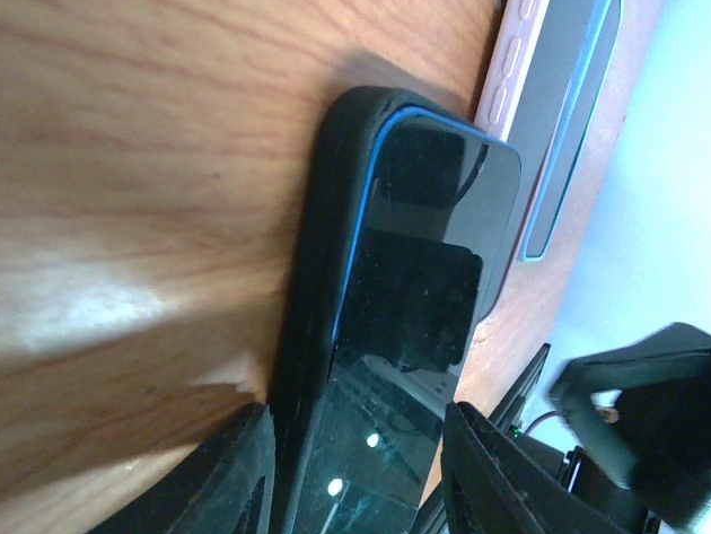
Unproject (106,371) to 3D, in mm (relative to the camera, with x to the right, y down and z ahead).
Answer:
(-35, 15, 62)

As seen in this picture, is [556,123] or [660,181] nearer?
[556,123]

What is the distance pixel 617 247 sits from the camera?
667 mm

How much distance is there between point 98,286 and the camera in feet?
0.187

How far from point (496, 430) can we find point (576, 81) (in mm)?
196

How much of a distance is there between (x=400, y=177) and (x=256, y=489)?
66 mm

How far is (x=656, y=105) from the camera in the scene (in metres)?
0.629

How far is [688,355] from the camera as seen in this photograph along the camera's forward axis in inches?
6.14

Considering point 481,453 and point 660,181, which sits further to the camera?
point 660,181

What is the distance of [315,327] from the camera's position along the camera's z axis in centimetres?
8.9

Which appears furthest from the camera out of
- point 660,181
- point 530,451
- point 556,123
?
point 660,181

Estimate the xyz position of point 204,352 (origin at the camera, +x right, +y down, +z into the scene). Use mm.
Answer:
(-26, 15, 77)

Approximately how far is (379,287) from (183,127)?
0.053 m

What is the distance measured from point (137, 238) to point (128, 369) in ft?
0.066

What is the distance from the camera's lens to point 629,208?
2.149 feet

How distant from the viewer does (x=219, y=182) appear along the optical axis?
0.223 feet

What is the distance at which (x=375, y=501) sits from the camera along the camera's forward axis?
0.140 m

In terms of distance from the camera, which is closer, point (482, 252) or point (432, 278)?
point (432, 278)

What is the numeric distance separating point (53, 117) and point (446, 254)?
9.2cm

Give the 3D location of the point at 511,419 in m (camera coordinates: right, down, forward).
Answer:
(0.178, 0.173, 0.501)

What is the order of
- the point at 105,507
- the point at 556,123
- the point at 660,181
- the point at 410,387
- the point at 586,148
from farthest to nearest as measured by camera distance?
the point at 660,181
the point at 586,148
the point at 556,123
the point at 410,387
the point at 105,507

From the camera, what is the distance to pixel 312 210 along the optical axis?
8.6 centimetres

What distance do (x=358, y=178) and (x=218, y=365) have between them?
0.043 metres
